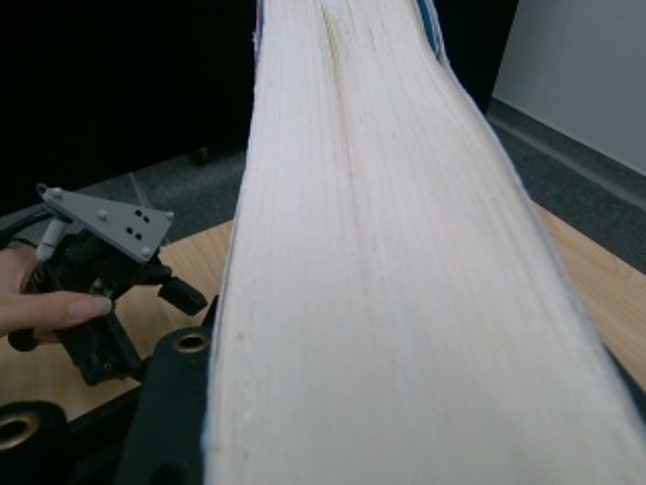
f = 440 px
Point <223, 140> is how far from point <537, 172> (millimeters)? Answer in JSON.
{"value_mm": 1117}

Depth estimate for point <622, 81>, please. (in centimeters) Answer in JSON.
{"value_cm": 131.9}

